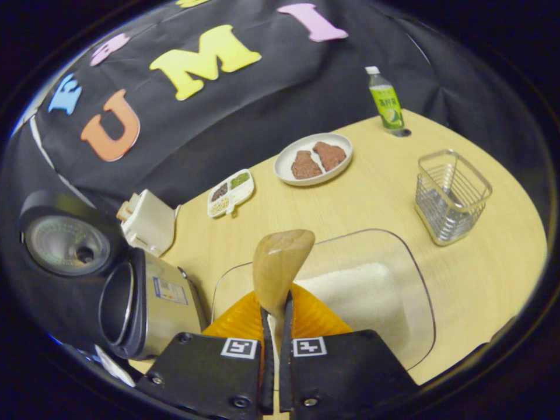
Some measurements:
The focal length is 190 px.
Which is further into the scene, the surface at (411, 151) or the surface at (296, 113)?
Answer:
the surface at (296, 113)
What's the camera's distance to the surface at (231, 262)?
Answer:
14.1 inches
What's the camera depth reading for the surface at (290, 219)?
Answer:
14.3 inches
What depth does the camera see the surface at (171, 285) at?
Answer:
9.4 inches
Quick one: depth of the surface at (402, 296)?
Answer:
7.0 inches
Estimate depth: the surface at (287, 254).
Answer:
3.6 inches
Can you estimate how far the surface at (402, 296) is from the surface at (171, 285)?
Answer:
13.3 inches
